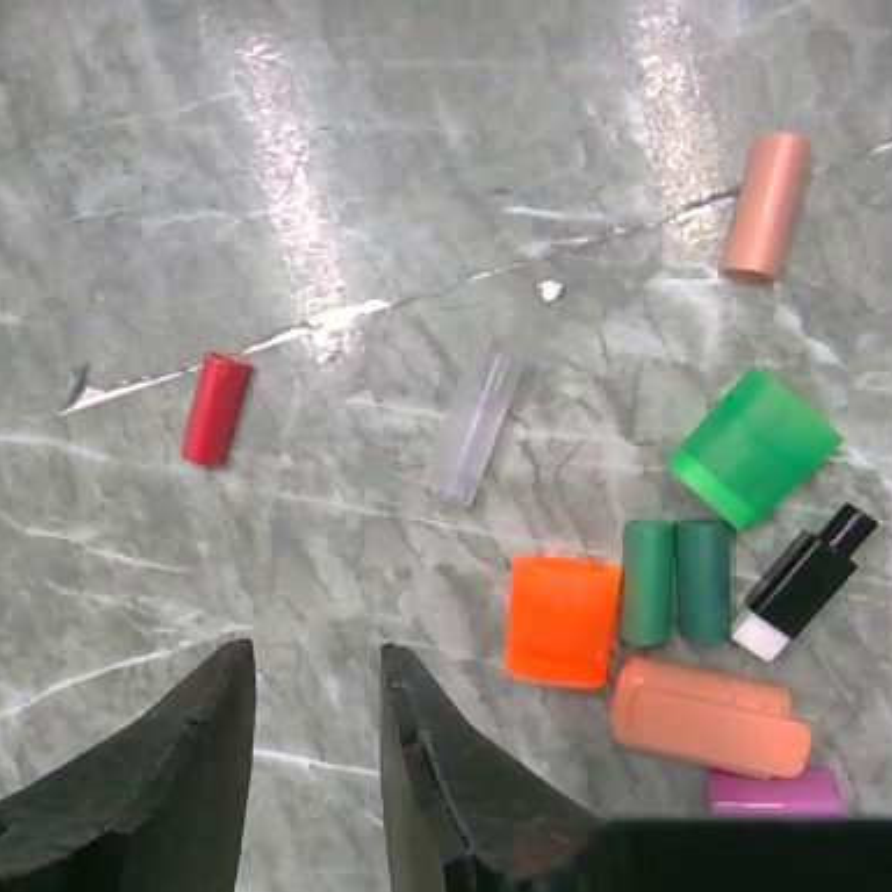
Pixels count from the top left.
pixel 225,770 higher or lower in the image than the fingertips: lower
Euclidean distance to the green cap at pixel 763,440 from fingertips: 5.0 inches
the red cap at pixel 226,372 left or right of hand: left
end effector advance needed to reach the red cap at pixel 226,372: 4.6 inches
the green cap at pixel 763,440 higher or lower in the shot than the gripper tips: higher
